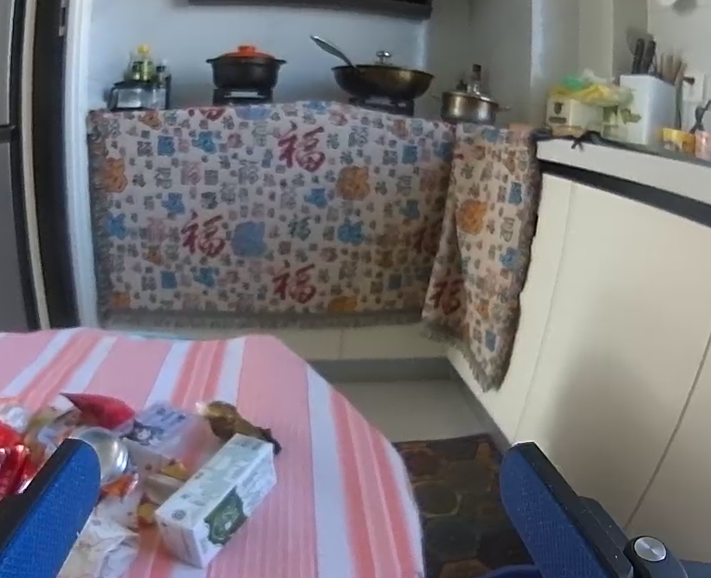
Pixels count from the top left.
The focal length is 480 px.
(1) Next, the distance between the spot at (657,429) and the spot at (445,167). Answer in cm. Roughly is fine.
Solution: Looks like 85 centimeters.
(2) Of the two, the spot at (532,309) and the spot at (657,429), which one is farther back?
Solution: The spot at (532,309), I'd say.
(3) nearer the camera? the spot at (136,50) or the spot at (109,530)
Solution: Pretty sure it's the spot at (109,530).
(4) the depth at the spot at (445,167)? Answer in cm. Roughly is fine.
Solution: Somewhere near 124 centimeters.
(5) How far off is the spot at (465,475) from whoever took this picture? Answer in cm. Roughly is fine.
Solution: The depth is 110 centimeters.
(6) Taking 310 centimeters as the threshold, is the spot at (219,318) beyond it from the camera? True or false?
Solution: false
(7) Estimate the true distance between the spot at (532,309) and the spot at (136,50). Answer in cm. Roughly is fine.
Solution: My estimate is 146 centimeters.
